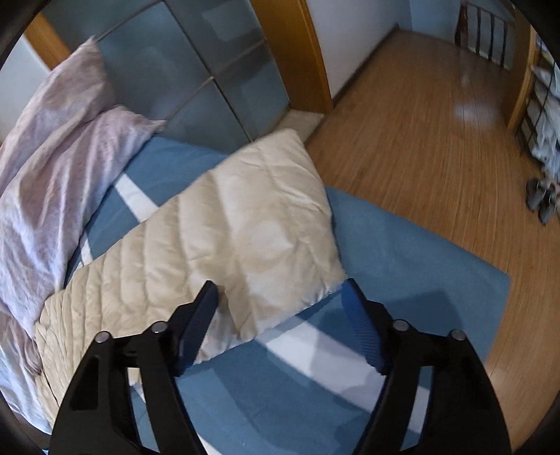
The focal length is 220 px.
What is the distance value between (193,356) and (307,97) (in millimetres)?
1374

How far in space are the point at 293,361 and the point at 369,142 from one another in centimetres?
109.3

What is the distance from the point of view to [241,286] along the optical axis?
0.12m

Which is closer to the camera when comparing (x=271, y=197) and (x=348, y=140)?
(x=271, y=197)

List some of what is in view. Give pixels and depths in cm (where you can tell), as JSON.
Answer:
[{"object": "shoe rack", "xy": [538, 114]}, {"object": "wooden floor", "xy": [419, 123], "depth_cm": 92.8}, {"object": "frosted-glass wardrobe", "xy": [195, 70]}, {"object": "sheet", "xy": [402, 252], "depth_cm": 12.6}]

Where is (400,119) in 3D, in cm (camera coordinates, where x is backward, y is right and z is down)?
(-97.1, 68.7, -60.4)

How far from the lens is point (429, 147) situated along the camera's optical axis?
85.5cm

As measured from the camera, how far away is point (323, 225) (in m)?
0.13

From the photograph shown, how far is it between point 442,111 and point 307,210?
1.45 m

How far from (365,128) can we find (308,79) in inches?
16.87

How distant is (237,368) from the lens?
11.3 centimetres

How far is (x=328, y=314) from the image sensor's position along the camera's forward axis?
0.12 meters

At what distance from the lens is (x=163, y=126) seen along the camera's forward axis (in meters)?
0.32

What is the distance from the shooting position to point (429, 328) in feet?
0.32

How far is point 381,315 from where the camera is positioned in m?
0.08

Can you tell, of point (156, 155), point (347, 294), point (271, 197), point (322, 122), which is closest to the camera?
point (347, 294)

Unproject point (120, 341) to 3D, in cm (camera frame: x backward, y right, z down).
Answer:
(-6.0, -6.4, 4.6)
